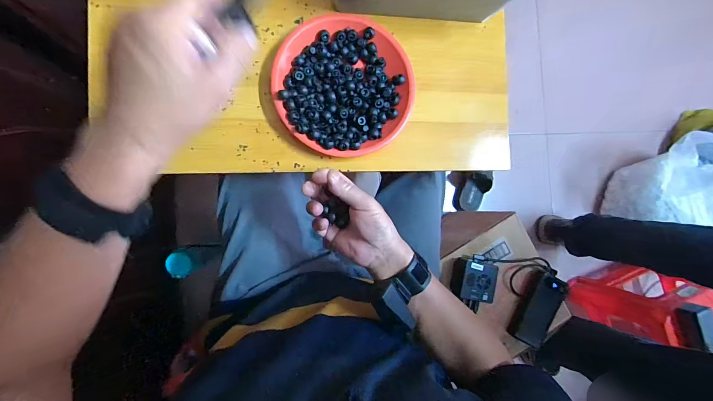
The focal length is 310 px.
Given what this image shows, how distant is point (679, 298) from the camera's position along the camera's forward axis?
34.15 inches

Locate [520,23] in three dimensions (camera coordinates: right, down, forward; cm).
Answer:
(52.7, -56.9, 100.1)

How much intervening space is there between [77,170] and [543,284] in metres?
0.758

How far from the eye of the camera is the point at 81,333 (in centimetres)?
27.6

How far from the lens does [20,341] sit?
23.7cm

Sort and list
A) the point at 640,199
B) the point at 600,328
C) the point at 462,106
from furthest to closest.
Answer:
1. the point at 640,199
2. the point at 600,328
3. the point at 462,106

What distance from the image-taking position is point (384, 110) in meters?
0.450

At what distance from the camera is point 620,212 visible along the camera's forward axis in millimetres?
959

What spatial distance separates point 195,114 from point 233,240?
0.967 ft

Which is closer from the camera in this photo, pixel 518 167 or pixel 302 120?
pixel 302 120

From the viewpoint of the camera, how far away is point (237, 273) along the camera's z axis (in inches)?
19.18

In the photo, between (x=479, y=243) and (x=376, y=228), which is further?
(x=479, y=243)

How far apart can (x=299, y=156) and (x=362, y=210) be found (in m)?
0.140

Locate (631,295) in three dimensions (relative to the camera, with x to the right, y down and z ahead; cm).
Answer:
(79.1, 27.3, 89.4)

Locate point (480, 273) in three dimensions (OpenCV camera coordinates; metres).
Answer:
(0.246, 0.145, 0.621)

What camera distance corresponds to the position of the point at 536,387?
0.909 meters

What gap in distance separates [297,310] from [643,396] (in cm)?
86.4

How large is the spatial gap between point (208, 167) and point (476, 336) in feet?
1.369

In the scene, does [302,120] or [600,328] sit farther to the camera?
[600,328]

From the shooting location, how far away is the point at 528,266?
0.657m

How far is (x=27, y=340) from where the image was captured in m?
0.241

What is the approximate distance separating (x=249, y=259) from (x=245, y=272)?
21mm

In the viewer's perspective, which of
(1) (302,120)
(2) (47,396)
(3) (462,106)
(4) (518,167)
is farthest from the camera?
(4) (518,167)
